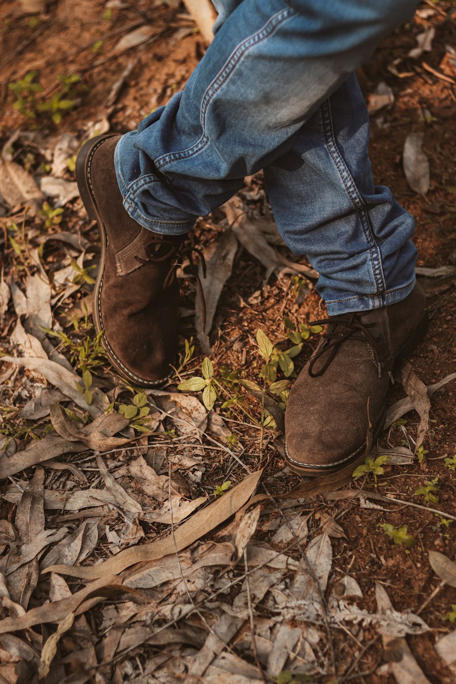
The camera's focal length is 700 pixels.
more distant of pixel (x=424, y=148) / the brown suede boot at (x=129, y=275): Pixel (x=424, y=148).
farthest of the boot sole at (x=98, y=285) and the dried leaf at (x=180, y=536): The boot sole.
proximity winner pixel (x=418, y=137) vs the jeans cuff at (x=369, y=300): The jeans cuff at (x=369, y=300).
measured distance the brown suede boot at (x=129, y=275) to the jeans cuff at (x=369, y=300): 0.274 meters.
